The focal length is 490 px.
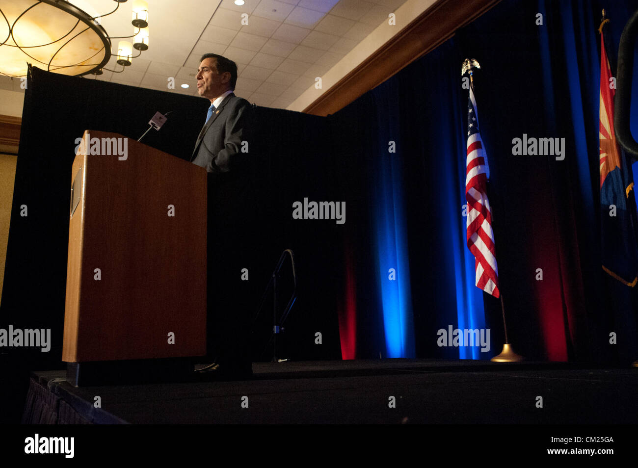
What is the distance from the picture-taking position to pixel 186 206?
5.53 feet

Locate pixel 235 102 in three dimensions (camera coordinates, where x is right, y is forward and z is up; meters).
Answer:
(-0.33, 1.95, 0.52)

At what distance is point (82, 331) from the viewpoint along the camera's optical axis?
1.38m

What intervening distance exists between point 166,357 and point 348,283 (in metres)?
4.29

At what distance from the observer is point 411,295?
181 inches

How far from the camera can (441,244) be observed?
4305 millimetres

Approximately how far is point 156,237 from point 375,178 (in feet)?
12.7

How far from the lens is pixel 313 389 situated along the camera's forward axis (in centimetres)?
141

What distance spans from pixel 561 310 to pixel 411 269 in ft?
4.90

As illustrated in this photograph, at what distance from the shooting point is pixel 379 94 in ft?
17.3

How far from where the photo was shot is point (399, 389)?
1.36 m

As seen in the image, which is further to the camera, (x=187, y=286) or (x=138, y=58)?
(x=138, y=58)

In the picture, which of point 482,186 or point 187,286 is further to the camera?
point 482,186

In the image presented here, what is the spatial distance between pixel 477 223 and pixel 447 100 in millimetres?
1494

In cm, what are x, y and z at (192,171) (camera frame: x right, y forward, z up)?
(-45, 173, 22)

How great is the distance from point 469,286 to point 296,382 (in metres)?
2.77

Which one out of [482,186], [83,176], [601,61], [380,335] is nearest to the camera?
[83,176]

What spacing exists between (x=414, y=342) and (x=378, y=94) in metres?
2.65

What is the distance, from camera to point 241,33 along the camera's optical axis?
505 centimetres

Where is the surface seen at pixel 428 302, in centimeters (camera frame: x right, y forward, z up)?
(99, 438, -62)

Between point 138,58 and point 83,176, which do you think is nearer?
point 83,176

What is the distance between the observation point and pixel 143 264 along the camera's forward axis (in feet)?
5.04

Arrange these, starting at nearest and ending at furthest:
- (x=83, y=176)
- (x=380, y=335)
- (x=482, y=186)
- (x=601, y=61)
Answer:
(x=83, y=176) < (x=601, y=61) < (x=482, y=186) < (x=380, y=335)
